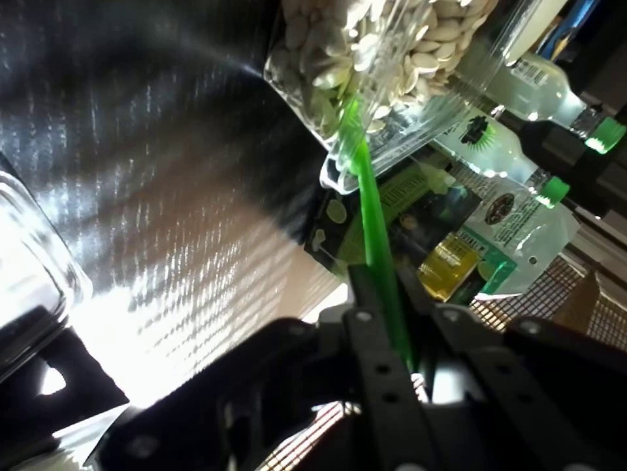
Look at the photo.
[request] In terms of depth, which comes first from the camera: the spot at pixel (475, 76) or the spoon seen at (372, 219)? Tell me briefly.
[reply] The spoon seen at (372, 219) is closer.
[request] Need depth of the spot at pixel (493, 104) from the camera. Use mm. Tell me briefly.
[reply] Approximately 440 mm.
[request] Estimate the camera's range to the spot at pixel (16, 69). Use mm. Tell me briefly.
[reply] The depth is 141 mm.
